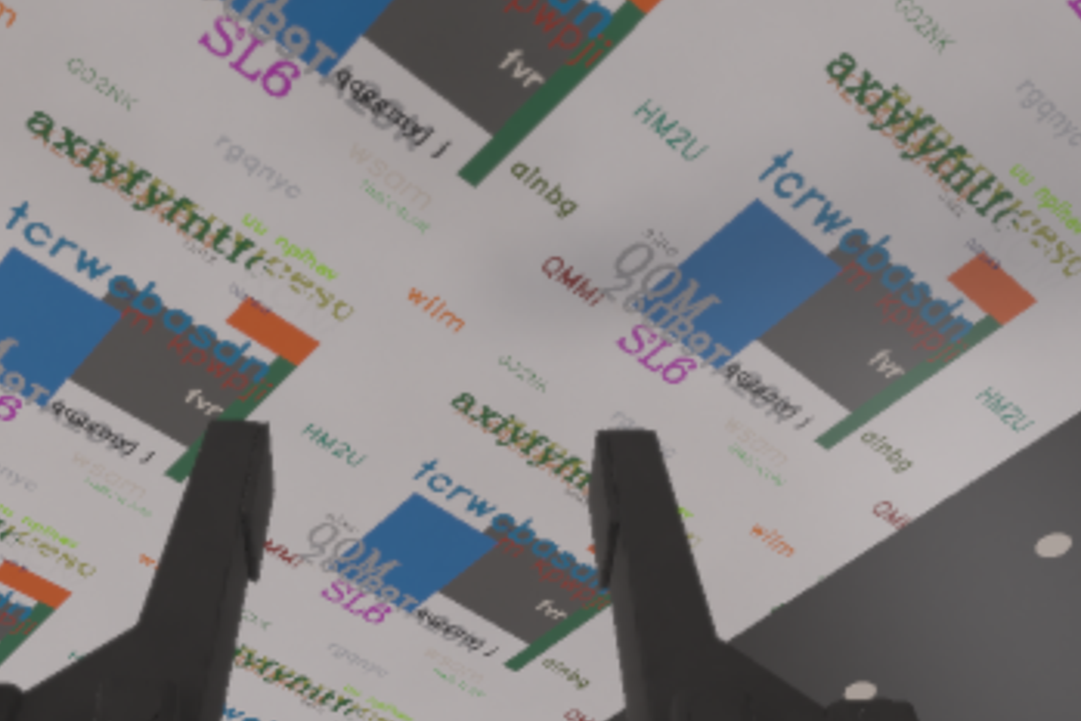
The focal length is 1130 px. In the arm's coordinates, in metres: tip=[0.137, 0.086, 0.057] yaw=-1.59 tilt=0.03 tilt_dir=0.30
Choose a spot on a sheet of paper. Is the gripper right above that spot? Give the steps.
Sheet of paper: pixel (394, 156)
Going straight down, the gripper lands at: (436, 344)
Gap right in the image: about -0.006 m
Gap up in the image: about 0.029 m
Image right, in the arm's axes = (cos(yaw), sin(yaw)) = (cos(-1.59), sin(-1.59)) = (-0.019, -1.000)
Image up, in the arm's axes = (-sin(yaw), cos(yaw)) = (1.000, -0.019)
Move = gap right * image right + gap up * image up = -0.006 * (-0.019, -1.000) + 0.029 * (1.000, -0.019) = (0.029, 0.005) m
Goal = tip + move = (0.137, 0.086) + (0.029, 0.005) = (0.166, 0.091) m
Distance to move = sqrt(0.029^2 + 0.005^2) = 0.029 m
Lined up (within 0.02 m)? 0.029 >= 0.02, so no
